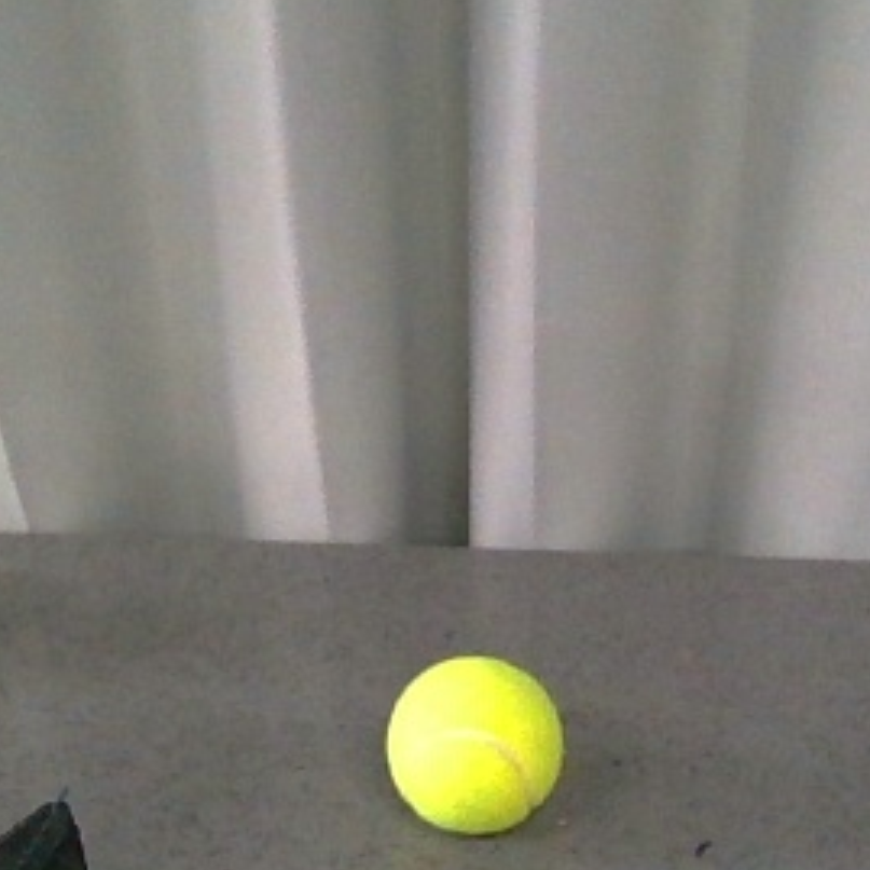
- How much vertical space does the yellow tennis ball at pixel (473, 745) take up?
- It stands 6.4 centimeters high.
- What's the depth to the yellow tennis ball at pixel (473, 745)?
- I'd say 47.8 centimeters.
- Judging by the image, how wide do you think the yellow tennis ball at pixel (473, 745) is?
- 6.7 centimeters, roughly.
